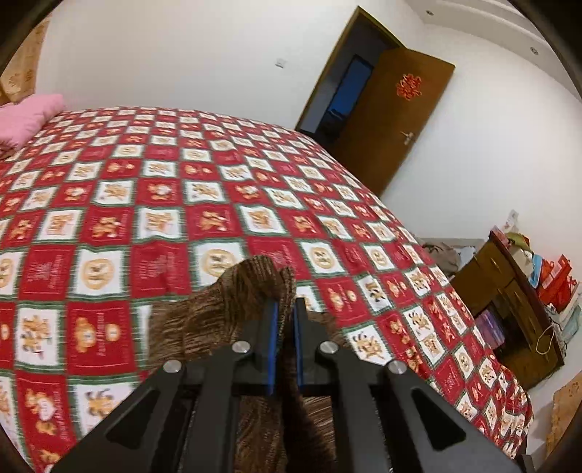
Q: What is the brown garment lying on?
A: The brown garment is lying on the patterned bedspread.
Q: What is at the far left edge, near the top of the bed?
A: It is a pink pillow or folded cloth.
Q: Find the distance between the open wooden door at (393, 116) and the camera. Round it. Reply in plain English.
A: About 1.9 m from the camera.
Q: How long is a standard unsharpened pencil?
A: A standard unsharpened pencil is about 19 centimetres long.
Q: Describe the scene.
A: A bedroom is seen at a tilt, with a large bed under a red, white and green checked cover. Dark clothing lies on the bed in front of the gripper's black fingers. Behind it are white walls, an open brown door and a wooden piece of furniture with a cluttered top.
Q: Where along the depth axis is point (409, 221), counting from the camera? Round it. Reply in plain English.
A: 2.1 m.
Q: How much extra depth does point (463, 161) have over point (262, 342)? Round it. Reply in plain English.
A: It's 1.4 m deeper.
